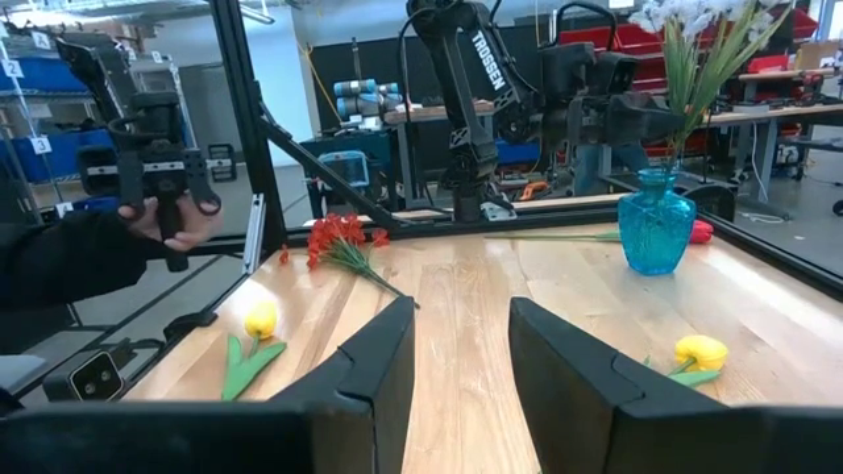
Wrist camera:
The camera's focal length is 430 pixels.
What's the biggest dimension of the vase? Answer in inches. A rough figure will do.
5
Give an estimate of the distance between the green stem at (689, 362) and the vase at (656, 215). Answer in inches. A rough figure will do.
8
Where along the depth axis is the green stem at (689, 362), counting from the camera? Answer in inches. A rough figure will do.
14
